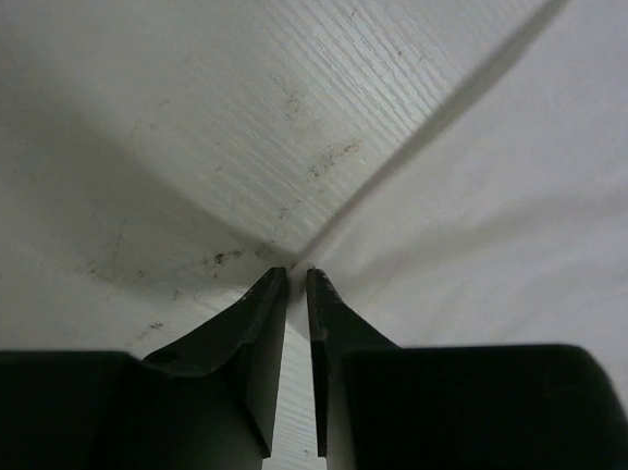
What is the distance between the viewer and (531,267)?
190 millimetres

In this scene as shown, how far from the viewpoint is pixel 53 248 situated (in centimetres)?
12.6

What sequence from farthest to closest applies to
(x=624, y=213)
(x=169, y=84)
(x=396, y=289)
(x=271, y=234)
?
(x=624, y=213)
(x=396, y=289)
(x=271, y=234)
(x=169, y=84)

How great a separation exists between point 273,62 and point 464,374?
111 mm

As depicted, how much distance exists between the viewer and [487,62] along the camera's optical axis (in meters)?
0.142

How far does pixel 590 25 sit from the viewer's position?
0.148 meters

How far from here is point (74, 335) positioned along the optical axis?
0.140 meters

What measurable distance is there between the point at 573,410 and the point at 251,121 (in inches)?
4.48

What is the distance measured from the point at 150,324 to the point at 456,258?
0.120 metres

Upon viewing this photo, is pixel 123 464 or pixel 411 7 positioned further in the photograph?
pixel 411 7

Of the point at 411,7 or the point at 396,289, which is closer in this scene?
the point at 411,7

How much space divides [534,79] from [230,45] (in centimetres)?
10.7

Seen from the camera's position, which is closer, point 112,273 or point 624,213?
point 112,273

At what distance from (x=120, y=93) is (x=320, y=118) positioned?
0.191 feet

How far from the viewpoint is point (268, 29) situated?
0.388ft

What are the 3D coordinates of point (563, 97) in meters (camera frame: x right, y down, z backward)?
(0.092, -0.051, -0.157)

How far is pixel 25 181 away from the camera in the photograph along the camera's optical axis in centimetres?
11.6

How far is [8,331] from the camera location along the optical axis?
0.133 m

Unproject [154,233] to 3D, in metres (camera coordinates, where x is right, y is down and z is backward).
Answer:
(-0.051, -0.001, -0.133)

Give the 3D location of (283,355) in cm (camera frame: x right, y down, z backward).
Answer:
(-1.2, 4.8, -17.0)

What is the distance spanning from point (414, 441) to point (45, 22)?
12.4 cm

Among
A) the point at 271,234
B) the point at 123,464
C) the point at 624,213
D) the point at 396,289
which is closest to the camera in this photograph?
the point at 123,464

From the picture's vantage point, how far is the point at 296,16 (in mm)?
119
